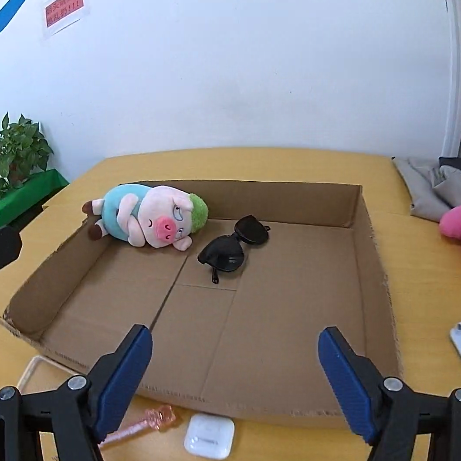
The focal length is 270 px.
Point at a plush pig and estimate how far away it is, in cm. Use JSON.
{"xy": [161, 216], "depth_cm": 38.9}
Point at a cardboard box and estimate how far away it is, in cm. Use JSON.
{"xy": [236, 344], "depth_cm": 29.3}
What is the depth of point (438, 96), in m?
0.57
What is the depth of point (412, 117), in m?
0.65
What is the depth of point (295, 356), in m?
0.27
